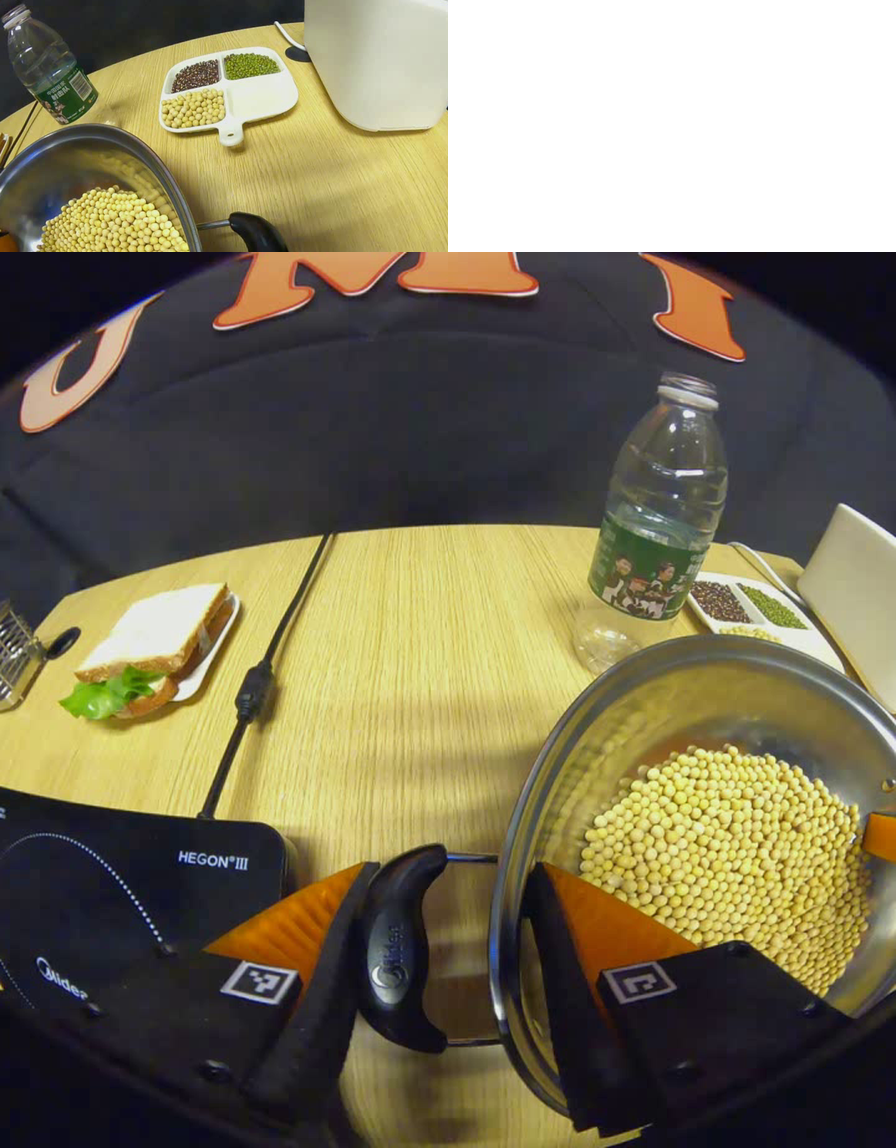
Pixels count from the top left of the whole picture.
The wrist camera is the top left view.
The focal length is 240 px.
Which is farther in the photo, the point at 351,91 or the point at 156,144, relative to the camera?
the point at 156,144

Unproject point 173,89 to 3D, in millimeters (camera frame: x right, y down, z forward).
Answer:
(-66, -56, 304)

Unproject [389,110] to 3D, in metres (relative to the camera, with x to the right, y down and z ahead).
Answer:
(0.135, -0.020, 0.159)

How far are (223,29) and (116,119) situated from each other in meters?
0.347

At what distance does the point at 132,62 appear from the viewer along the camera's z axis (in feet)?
1.480

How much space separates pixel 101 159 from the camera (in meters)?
0.179

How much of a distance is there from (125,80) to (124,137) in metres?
0.281

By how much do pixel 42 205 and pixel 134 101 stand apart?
0.674 ft

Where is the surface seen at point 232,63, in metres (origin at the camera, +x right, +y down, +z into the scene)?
(0.011, -0.097, 0.312)

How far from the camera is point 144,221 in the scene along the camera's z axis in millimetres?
167

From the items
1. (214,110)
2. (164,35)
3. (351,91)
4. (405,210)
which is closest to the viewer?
(405,210)

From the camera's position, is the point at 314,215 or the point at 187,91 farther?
the point at 187,91

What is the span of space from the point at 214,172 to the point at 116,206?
0.316 ft

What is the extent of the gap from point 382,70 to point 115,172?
0.230 meters

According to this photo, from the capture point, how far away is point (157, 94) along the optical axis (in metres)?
0.328

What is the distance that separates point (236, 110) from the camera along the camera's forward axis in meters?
0.234

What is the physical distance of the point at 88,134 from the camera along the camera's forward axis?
16.7 centimetres

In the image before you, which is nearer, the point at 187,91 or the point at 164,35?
the point at 187,91

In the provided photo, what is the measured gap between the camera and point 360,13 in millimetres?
125

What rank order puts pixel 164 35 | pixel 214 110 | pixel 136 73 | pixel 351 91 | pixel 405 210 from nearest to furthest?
1. pixel 405 210
2. pixel 351 91
3. pixel 214 110
4. pixel 136 73
5. pixel 164 35

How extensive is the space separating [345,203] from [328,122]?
0.315 ft

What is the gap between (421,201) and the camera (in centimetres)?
13.0

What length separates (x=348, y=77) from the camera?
0.556 ft
